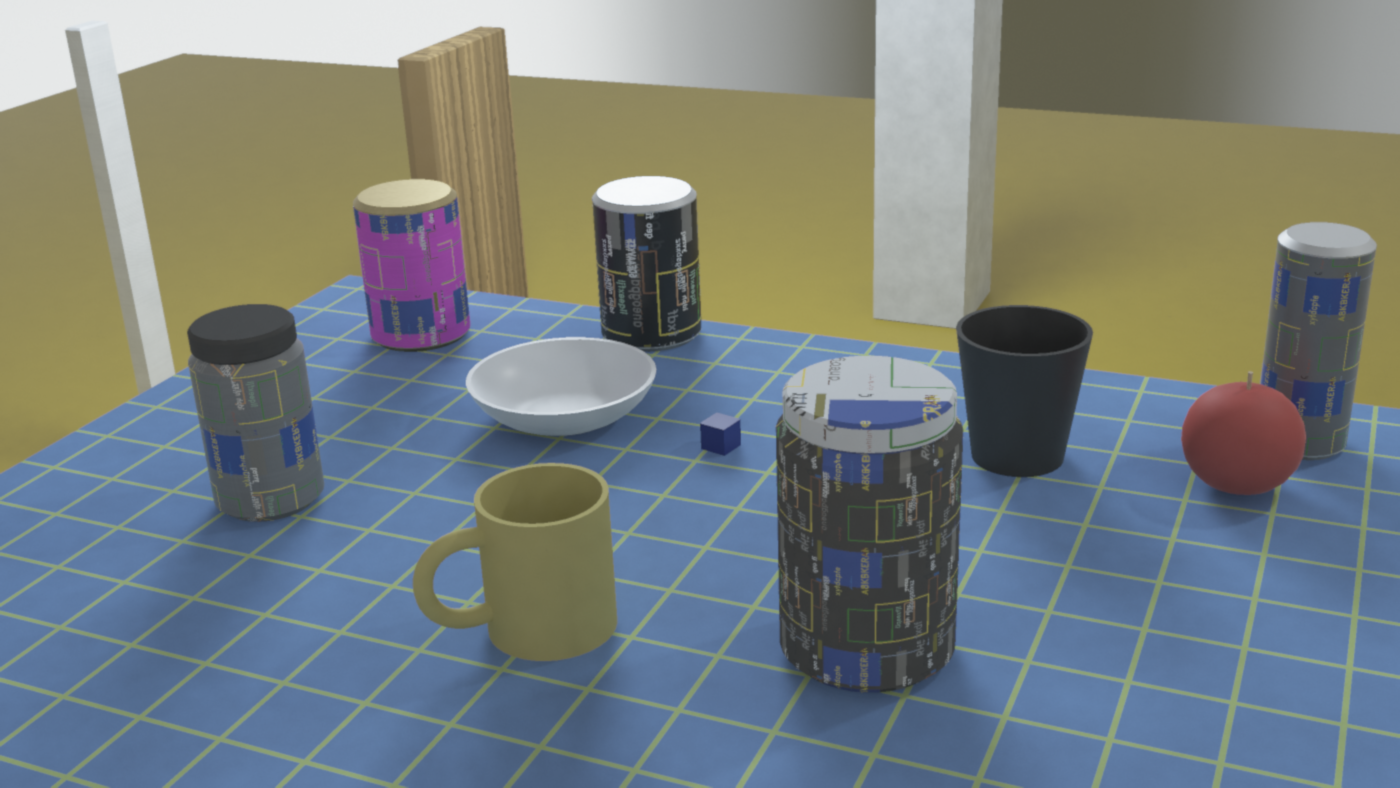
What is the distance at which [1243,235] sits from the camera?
13.194 feet

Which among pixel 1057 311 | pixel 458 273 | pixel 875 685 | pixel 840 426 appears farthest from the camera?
pixel 458 273

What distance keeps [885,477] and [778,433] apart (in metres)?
0.059

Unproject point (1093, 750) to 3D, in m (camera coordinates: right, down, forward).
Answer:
(0.174, 0.158, 0.695)

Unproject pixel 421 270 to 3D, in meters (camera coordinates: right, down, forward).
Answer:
(-0.198, -0.088, 1.114)

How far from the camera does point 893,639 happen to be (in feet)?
2.370

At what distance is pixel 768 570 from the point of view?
84.5 centimetres

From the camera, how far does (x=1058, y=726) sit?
2.336 ft

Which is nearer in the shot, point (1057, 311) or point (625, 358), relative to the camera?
point (1057, 311)

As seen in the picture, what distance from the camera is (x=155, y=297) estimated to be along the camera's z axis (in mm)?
2959

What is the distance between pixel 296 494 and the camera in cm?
91.3

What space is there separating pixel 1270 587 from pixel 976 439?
0.195m

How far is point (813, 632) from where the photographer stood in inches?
28.83

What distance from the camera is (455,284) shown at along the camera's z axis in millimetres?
1137

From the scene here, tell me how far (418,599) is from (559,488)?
0.094m

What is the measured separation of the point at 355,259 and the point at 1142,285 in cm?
199.1

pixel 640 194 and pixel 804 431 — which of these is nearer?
pixel 804 431
